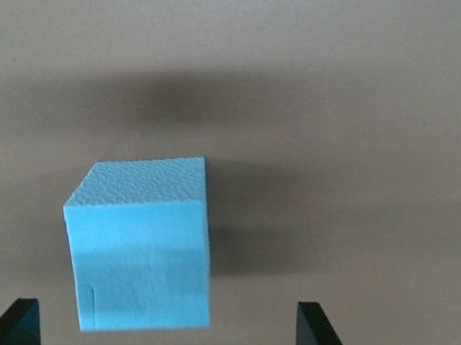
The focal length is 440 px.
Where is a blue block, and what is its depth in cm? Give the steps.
Location: (134, 215)
Opposite edges: (70, 248), (207, 241)
Size in pixels = sqrt((207 - 70)^2 + (248 - 241)^2) = 137 px
Actual size: about 5.3 cm
Depth = focal length * actual size / size in pixels = 440 * 5.3 / 137 = 17.0 cm
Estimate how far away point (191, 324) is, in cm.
17.6
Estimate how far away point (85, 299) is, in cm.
17.3
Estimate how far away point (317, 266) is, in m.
0.250
